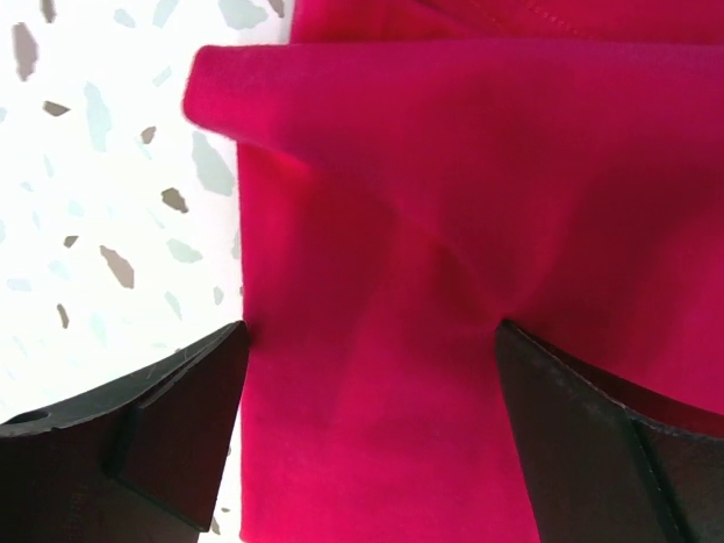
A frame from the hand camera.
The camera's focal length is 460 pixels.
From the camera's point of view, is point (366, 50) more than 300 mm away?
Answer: No
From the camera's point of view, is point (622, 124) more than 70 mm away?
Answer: Yes
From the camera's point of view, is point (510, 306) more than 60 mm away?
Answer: Yes
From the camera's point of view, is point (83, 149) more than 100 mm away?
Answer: Yes
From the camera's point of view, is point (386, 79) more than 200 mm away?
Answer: No
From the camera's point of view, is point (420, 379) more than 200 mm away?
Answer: No
